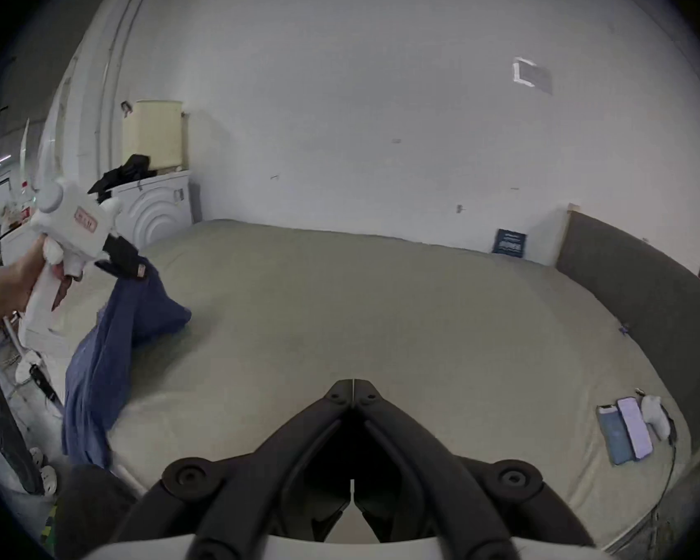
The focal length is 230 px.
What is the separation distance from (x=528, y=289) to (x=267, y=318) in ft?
2.68

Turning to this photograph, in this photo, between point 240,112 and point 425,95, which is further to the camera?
point 240,112

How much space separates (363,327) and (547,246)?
3.779ft

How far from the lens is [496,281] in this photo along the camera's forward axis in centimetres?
70.6

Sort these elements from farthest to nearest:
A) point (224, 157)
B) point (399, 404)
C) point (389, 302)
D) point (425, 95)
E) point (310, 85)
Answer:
point (224, 157) > point (310, 85) > point (425, 95) > point (389, 302) > point (399, 404)

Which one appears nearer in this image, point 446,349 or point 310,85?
point 446,349

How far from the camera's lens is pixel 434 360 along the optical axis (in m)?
0.40

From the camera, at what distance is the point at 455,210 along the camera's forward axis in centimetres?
102.2

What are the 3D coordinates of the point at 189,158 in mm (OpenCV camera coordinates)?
(-1101, -825, 1222)

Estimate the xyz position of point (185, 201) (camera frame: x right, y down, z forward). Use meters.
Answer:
(-1.026, -0.489, 1.183)

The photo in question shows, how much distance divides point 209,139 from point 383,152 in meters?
1.10

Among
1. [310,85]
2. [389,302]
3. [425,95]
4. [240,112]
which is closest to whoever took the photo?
[389,302]

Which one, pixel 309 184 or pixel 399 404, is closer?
pixel 399 404

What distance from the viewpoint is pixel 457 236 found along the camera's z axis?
1.07 meters

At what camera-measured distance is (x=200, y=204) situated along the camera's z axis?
4.430 ft

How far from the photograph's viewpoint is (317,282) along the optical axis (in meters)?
0.65

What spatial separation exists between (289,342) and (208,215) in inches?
54.38

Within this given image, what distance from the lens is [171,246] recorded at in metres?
0.86

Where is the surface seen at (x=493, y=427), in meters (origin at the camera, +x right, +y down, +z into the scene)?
(0.216, 0.225, 0.268)

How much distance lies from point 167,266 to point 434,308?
893 mm

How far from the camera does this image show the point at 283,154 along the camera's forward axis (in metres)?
1.10

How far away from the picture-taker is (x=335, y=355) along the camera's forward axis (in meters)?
0.41

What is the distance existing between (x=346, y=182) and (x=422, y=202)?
37.8 centimetres
